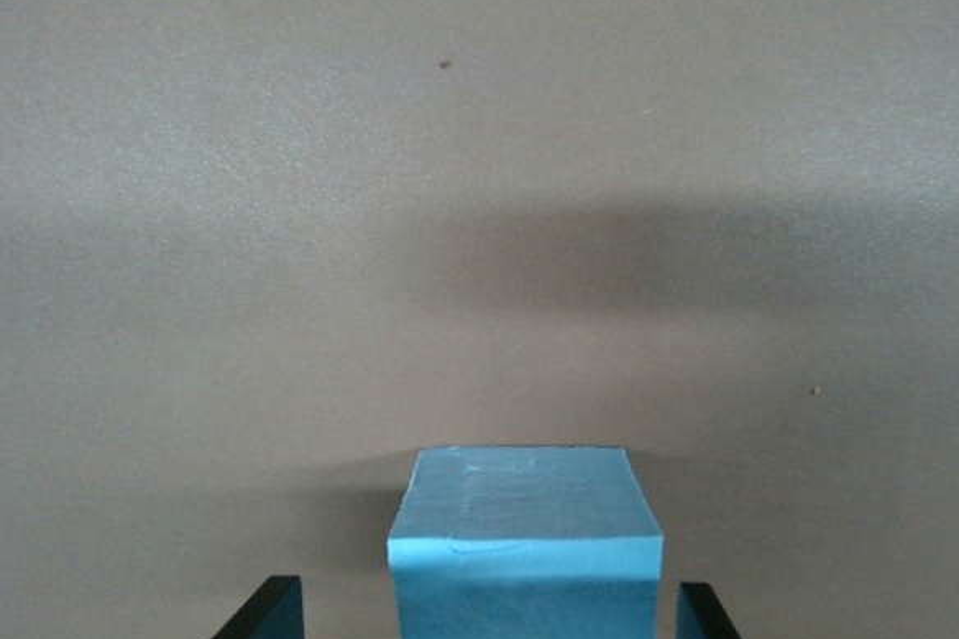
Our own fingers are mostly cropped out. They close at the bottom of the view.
the blue block at (523, 551) offset above or below gripper aim (wrist camera)	1.2 inches up
the blue block at (523, 551) L-R distance from jaws	0.3 inches right
